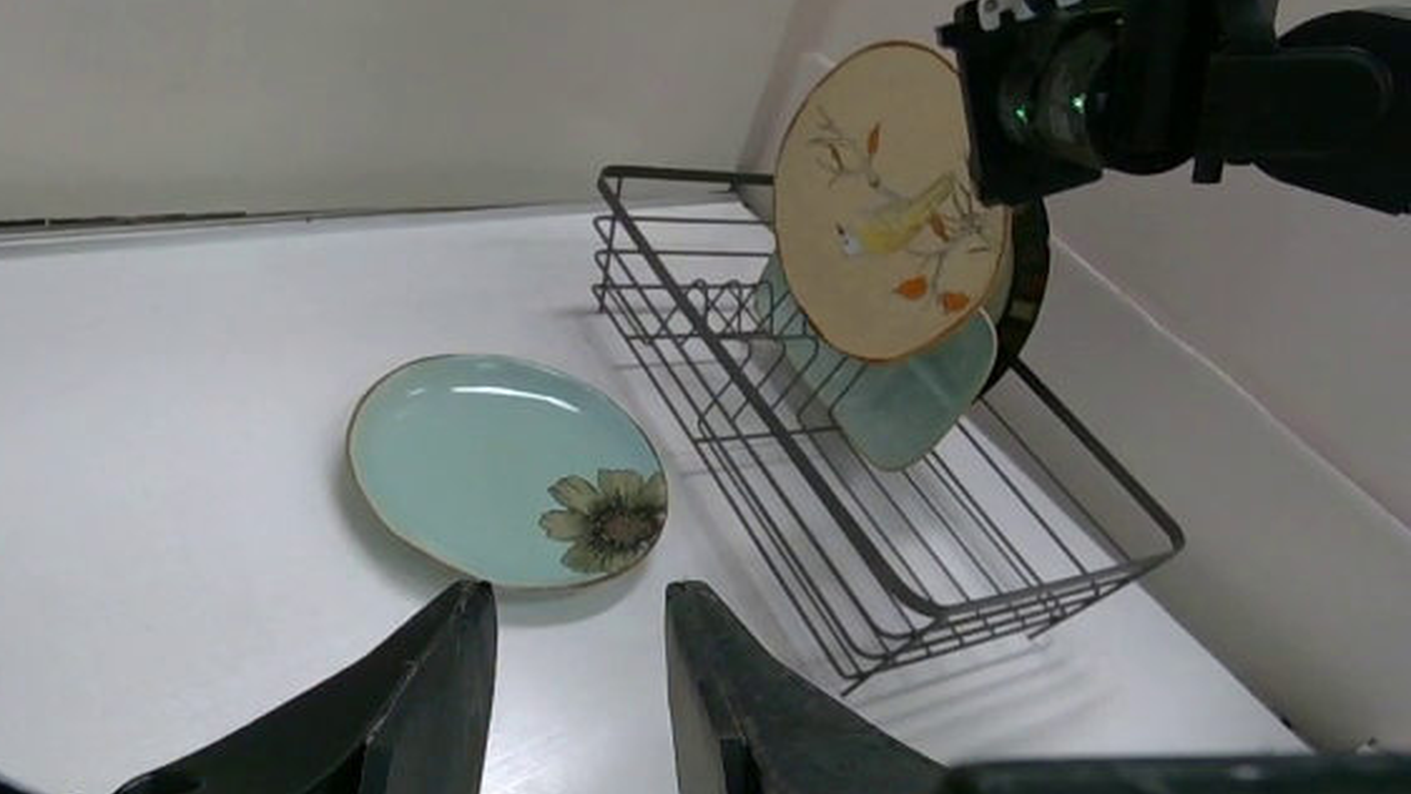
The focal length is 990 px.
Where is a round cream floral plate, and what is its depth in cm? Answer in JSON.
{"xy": [885, 199], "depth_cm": 62.6}
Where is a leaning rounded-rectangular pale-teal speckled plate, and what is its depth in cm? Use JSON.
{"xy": [905, 408], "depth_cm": 68.1}
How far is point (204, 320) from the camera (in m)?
0.619
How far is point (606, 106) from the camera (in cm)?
85.8
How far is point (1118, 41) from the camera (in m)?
0.367
